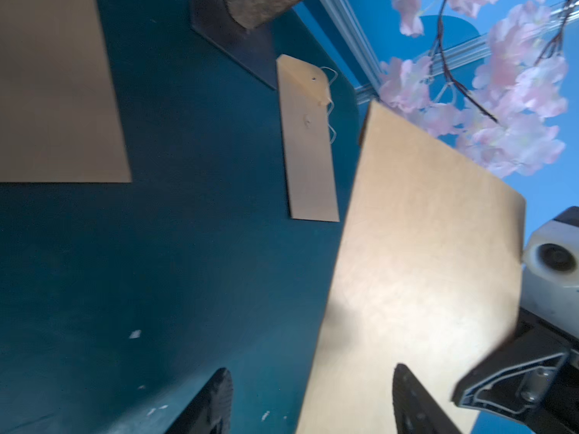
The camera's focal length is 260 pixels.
**In the tool frame, what is the left/right and up/down move toward the bag at (420, 252)?**
right: 0.052 m, up: 0.019 m

**Along the gripper's forward direction, how far do the fingertips have left to the bag at (420, 252)?**
0.043 m

